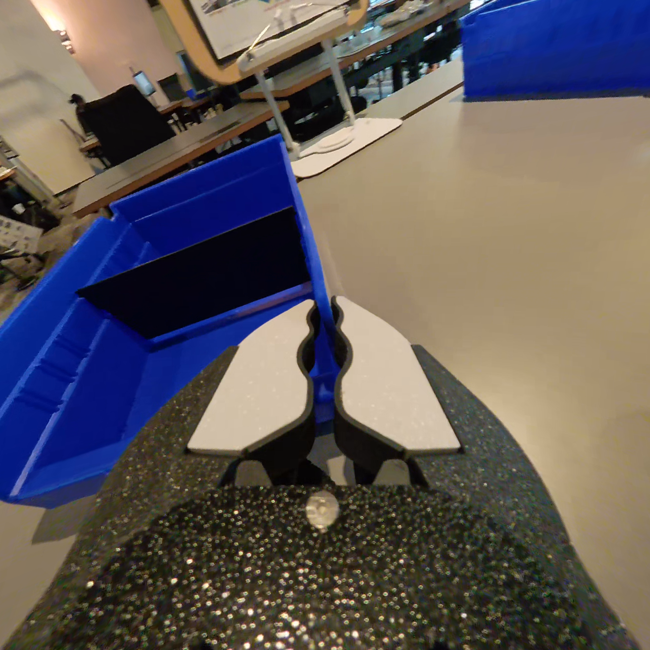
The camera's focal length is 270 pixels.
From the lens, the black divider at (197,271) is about 23.5 cm away.
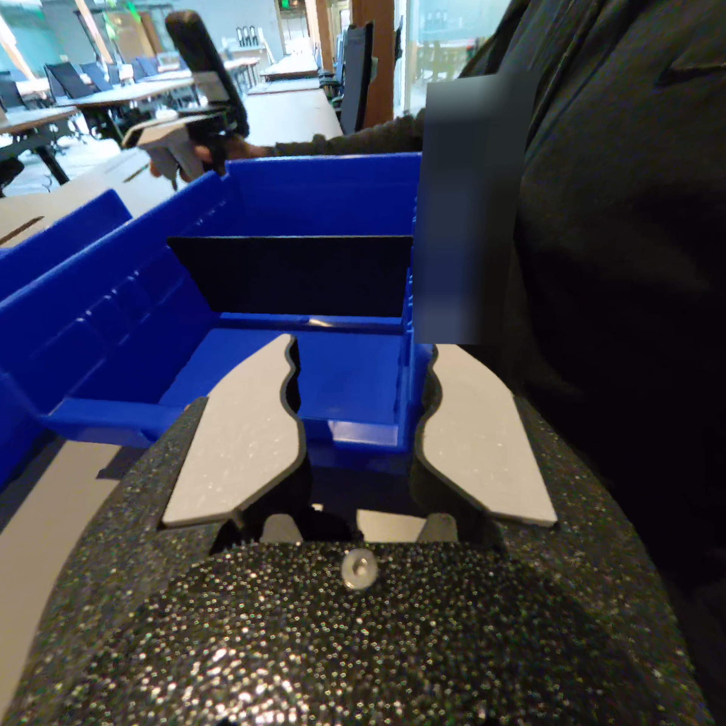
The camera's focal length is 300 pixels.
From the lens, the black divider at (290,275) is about 25.1 cm away.
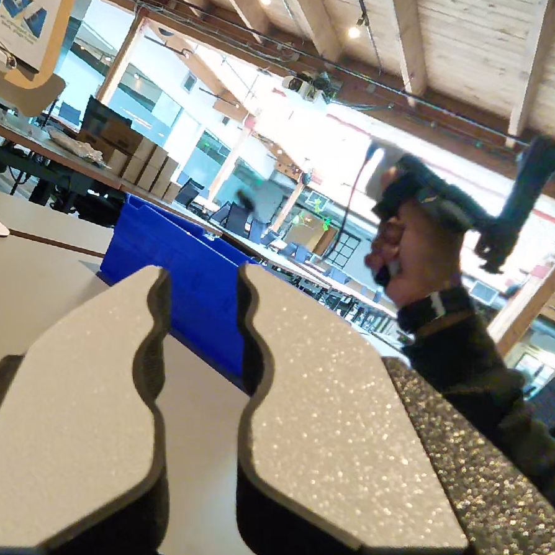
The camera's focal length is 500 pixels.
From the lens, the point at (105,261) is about 59.9 cm away.
